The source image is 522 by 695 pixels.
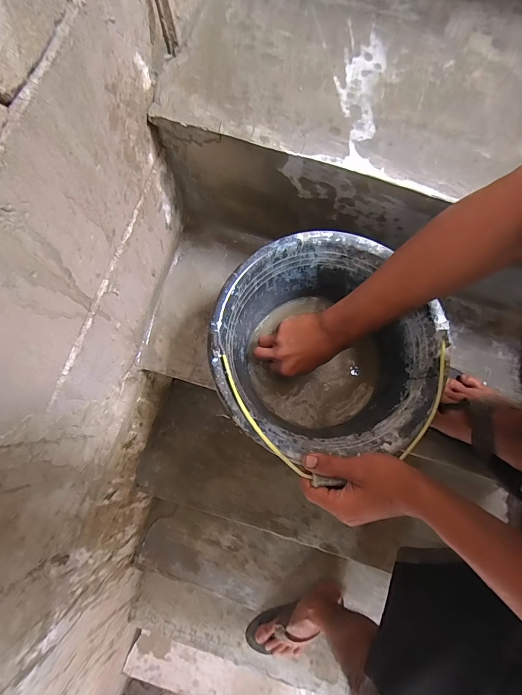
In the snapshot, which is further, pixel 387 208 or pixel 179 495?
pixel 179 495

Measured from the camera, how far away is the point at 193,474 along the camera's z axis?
0.819 m

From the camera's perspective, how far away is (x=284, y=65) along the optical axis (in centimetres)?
45.5

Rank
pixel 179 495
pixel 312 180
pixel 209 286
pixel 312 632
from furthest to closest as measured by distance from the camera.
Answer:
pixel 312 632, pixel 179 495, pixel 209 286, pixel 312 180

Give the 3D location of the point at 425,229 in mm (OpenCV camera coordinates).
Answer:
(169, -121, 355)

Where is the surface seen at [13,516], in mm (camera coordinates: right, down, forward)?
(-293, 200, 409)

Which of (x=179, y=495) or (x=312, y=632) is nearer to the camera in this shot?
(x=179, y=495)

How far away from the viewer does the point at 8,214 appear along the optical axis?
29.3cm

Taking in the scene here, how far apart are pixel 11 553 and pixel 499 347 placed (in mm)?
791

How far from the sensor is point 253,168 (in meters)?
0.475

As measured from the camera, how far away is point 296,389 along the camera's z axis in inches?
22.53

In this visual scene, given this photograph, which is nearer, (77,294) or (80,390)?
(77,294)

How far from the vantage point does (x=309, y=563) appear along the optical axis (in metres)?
1.025

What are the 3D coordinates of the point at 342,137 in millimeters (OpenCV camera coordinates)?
(101, -260, 429)

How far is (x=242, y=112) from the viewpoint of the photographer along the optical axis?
436 millimetres

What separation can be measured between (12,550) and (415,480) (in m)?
0.479

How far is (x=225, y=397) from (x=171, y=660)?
1.508m

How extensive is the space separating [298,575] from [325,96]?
1133 millimetres

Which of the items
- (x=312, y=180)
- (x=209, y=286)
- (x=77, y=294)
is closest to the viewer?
(x=77, y=294)

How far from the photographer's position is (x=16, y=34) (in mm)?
258

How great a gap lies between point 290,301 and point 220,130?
0.865 ft

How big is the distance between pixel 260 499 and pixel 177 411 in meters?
0.285

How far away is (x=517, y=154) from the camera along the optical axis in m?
0.431
